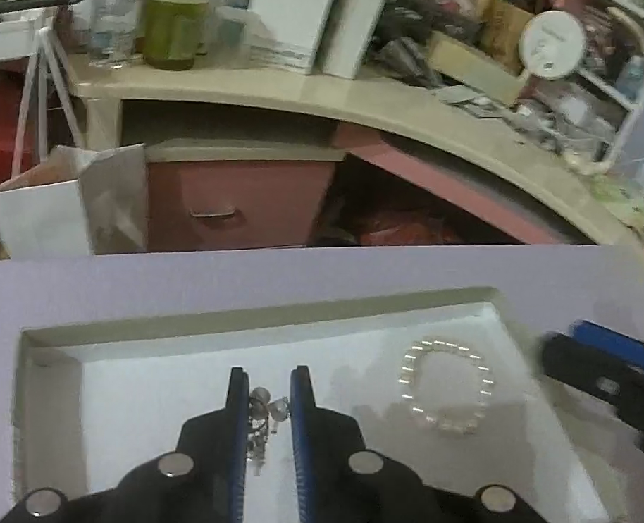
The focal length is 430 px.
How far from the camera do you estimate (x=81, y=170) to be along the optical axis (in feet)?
1.370

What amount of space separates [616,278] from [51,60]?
2.254ft

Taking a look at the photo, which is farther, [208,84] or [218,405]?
[208,84]

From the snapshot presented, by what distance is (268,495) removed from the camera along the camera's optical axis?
6.74 inches

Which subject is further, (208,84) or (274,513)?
(208,84)

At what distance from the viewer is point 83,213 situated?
0.413m

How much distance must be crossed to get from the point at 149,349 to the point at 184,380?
0.023m

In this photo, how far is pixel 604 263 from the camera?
467mm

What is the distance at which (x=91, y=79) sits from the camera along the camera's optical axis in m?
0.414

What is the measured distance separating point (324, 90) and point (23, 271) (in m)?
0.491

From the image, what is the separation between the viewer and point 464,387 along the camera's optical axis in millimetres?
250

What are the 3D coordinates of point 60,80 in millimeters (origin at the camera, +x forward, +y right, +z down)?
(362, -265, -193)

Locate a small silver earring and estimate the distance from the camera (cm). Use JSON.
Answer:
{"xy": [261, 422], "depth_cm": 12.1}

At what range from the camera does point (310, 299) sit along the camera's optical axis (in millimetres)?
268

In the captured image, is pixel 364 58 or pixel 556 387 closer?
pixel 556 387

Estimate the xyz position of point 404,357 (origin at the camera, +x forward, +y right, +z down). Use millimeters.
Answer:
(251, 50, 57)

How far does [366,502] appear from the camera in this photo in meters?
0.071

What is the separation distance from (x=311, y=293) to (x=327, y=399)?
0.076m

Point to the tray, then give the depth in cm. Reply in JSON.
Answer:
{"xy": [258, 313], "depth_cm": 21.7}
